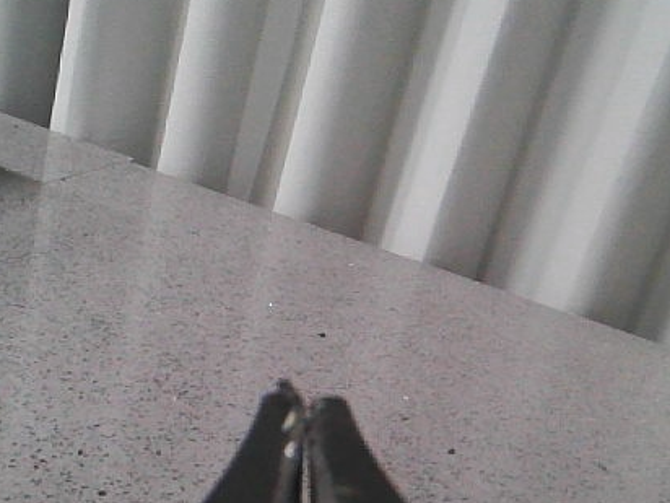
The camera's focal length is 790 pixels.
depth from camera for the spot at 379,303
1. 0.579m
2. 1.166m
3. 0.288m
1
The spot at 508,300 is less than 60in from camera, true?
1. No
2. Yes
2
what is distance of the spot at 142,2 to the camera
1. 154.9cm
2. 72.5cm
2
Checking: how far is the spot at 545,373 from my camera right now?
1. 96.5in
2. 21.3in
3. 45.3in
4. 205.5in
2
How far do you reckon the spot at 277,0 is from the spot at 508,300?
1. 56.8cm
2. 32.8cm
2
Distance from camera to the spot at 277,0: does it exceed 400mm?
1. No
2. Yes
2
